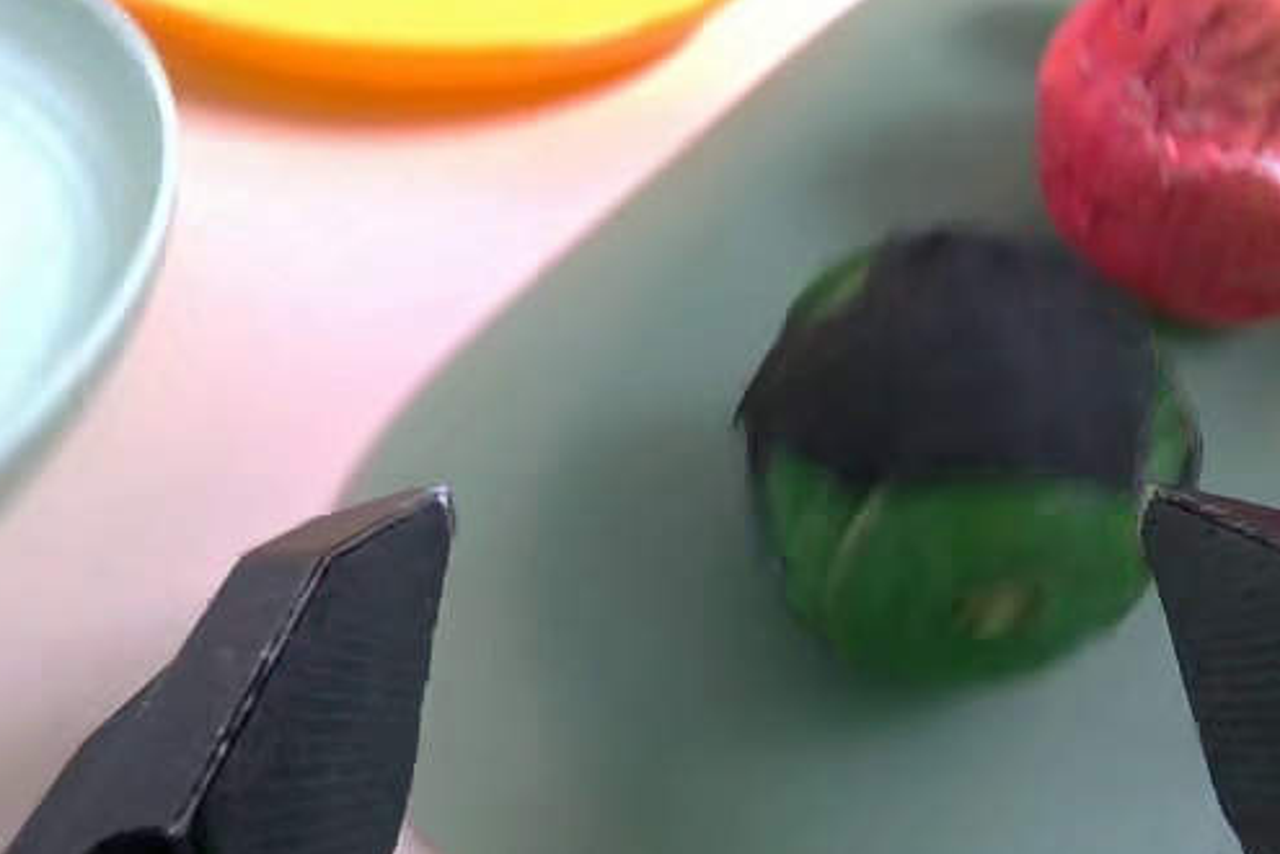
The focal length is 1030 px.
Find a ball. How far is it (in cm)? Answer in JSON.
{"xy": [963, 461], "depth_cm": 12.0}
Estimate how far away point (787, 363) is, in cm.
13.6
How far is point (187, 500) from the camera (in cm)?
15.6
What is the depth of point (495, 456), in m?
0.17
